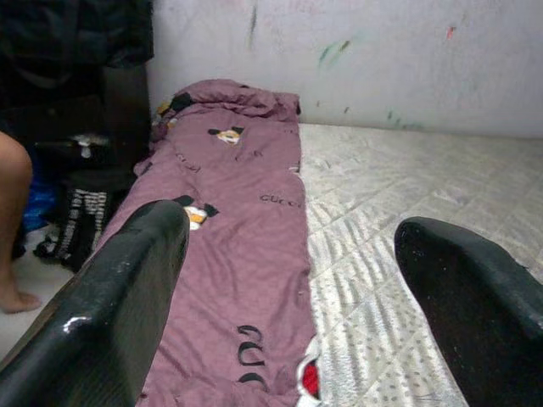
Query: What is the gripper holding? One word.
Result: Nothing
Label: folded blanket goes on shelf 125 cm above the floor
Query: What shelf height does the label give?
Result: 125 cm
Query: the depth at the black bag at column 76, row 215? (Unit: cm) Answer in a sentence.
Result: From where the picture was taken, the black bag at column 76, row 215 is about 105.1 cm away.
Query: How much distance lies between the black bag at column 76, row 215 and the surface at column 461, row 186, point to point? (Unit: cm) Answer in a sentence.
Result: Measured in 3D, the distance from the black bag at column 76, row 215 to the surface at column 461, row 186 is 116.7 cm.
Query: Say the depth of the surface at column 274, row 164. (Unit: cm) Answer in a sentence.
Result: The distance from the camera to the surface at column 274, row 164 is 97.6 cm.
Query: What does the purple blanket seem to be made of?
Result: Soft fabric
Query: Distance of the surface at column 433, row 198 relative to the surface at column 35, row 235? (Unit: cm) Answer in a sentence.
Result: The segment joining the surface at column 35, row 235 and the surface at column 433, row 198 has a length of 134.5 cm.
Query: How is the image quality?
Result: The image is somewhat soft and grainy, with dim light on the left side.
